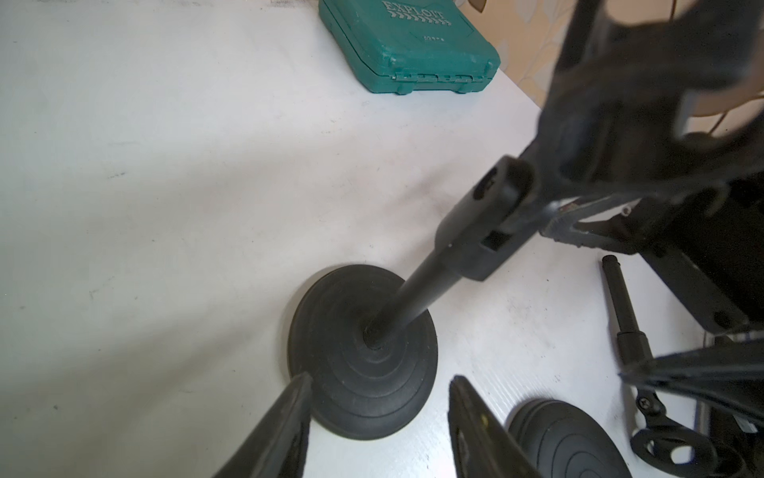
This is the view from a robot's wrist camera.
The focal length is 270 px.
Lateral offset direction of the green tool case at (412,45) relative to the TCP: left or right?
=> right
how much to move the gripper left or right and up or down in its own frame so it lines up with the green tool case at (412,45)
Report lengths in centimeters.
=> right 4.0, up 14.1
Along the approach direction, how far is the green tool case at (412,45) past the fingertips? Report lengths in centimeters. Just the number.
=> 34.4
